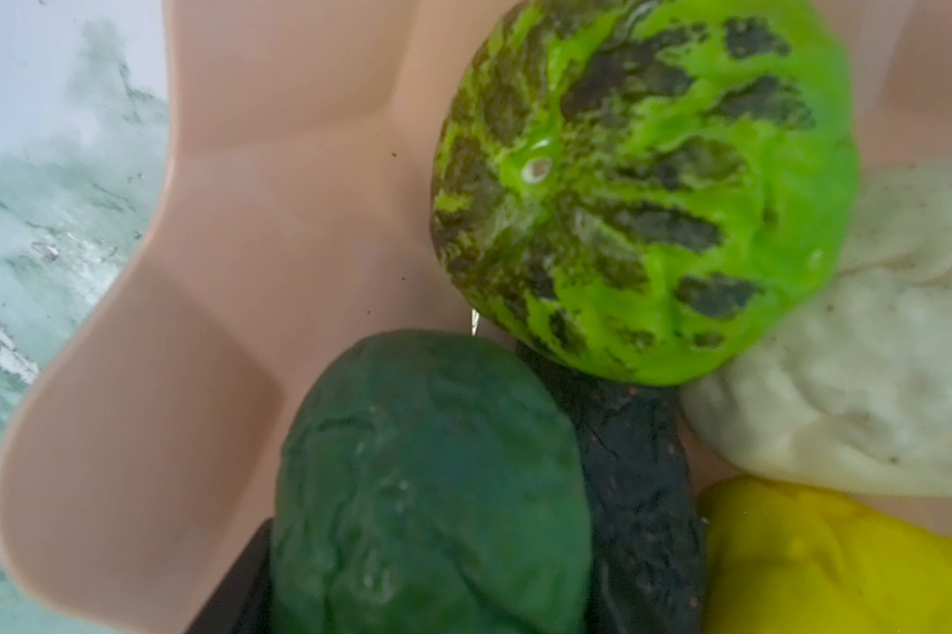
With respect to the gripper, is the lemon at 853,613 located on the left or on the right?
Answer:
I'm going with right.
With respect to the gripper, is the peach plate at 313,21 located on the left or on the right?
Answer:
I'm going with left.
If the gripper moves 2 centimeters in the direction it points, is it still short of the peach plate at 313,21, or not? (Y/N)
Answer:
Y
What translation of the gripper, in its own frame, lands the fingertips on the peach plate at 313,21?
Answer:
The gripper should go 1.7 centimeters left, 7.8 centimeters up and 4.2 centimeters forward.
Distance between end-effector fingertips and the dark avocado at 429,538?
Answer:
I estimate 3.4 centimeters.
